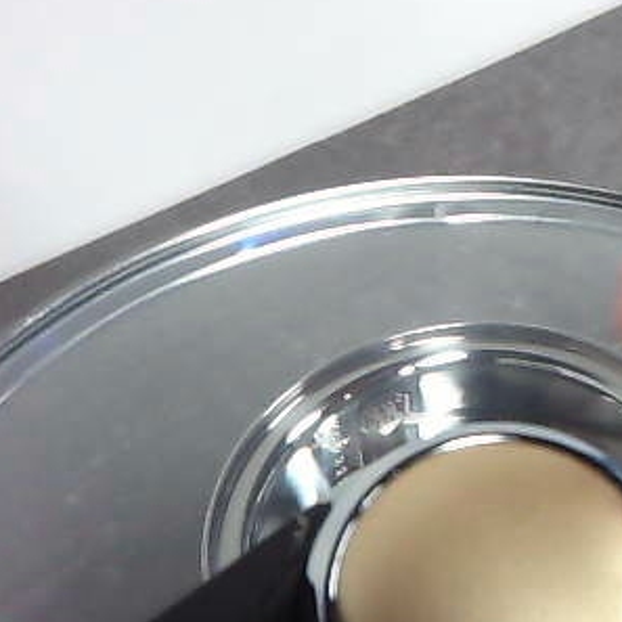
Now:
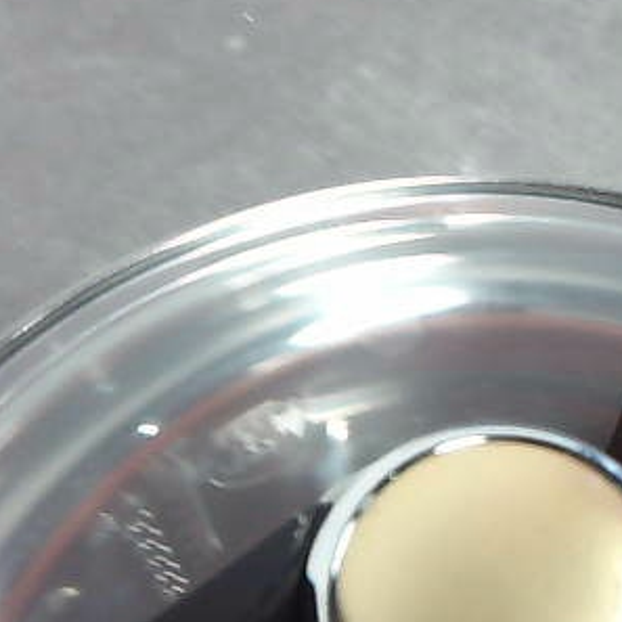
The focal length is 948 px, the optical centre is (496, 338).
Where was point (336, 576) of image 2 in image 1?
moved
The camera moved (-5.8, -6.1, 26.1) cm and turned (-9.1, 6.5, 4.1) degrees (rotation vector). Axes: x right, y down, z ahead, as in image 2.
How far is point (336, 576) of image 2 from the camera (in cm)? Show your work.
Same point in image 1: it moved, so can't triangulate
Depth by eye ≈ 10.6 cm
